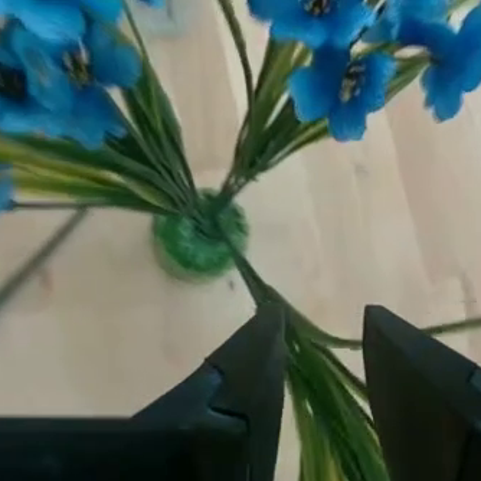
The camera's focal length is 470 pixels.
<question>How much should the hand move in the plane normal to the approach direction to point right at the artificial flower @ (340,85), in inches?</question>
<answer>Shift 0.3 in right and 2.0 in up.</answer>
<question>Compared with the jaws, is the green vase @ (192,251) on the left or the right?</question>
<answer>Confirmed: left.</answer>
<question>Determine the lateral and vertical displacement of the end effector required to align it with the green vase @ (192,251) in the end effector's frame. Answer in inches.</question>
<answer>Go 2.8 in left and 2.3 in down.</answer>
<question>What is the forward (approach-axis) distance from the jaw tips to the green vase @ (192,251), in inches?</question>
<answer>The green vase @ (192,251) is 7.5 in ahead.</answer>
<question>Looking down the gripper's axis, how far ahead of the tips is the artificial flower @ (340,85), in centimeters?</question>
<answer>5.1 cm forward.</answer>
